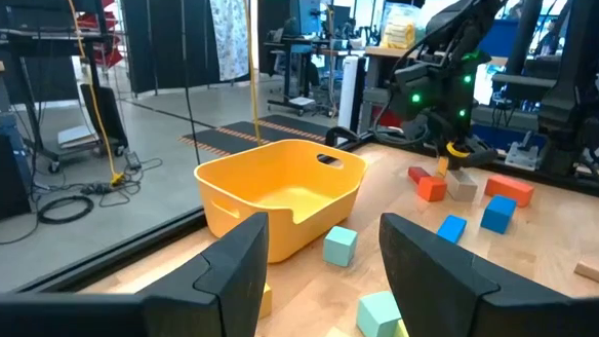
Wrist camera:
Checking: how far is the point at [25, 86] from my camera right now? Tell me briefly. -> Looks like 2.52 m.
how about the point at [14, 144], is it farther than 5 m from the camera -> nope
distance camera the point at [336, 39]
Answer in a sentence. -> I'd estimate 4.48 m.
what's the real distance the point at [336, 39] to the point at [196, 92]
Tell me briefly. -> Estimated: 2.52 m.
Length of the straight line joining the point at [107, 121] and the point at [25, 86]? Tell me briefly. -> Best guess: 0.61 m.
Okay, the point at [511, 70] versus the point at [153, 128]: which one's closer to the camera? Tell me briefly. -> Should be the point at [511, 70].
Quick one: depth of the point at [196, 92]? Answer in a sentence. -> The camera is 5.56 m from the point at [196, 92].
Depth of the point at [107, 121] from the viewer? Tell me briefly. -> 2.89 m.
